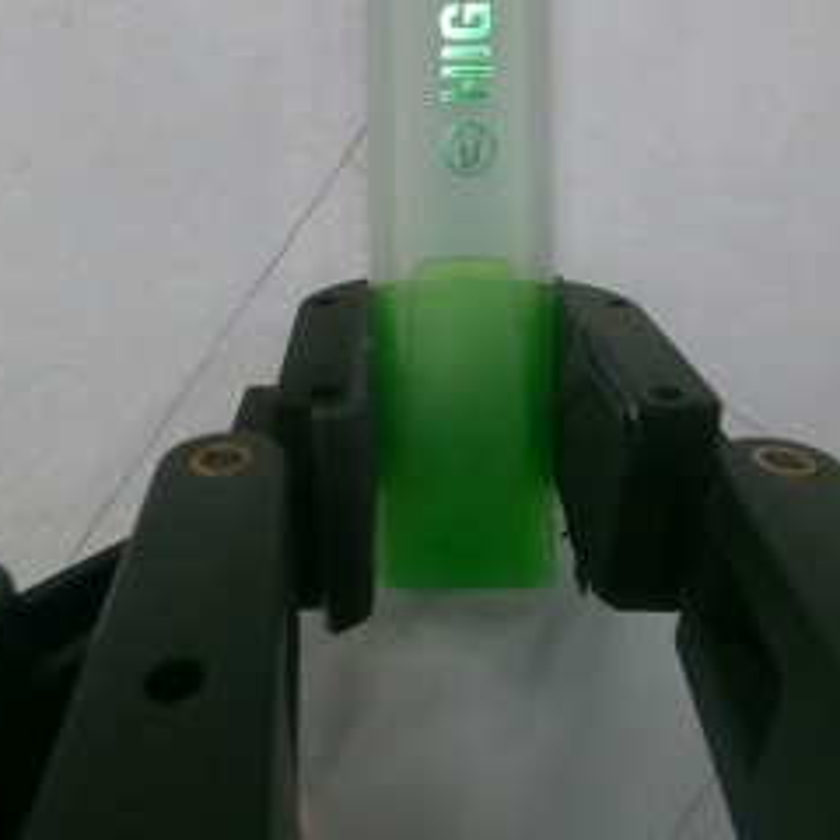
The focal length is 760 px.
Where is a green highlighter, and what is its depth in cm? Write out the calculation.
Location: (463, 271)
Edge pixels: (372, 295), (551, 292)
Apparent span = √((551 − 372)² + (295 − 292)²) = 179 px
Real span ≈ 2.2 cm
Distance from the camera = focal length × real span ÷ apparent span = 760 × 2.2 ÷ 179 = 9.3 cm
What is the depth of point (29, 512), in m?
0.110
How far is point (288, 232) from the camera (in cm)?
11.2
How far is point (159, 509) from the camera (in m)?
0.069
